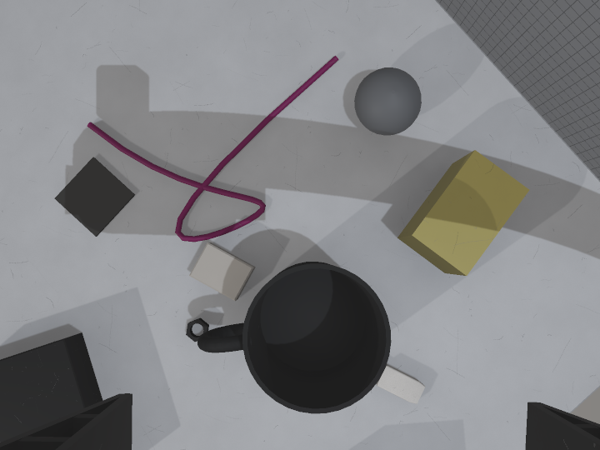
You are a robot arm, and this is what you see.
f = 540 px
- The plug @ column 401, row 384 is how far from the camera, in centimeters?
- The plug @ column 401, row 384 sits 42.8 centimetres from the camera.
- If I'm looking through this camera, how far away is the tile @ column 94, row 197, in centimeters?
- The tile @ column 94, row 197 lies at roughly 44.2 centimetres from the camera.
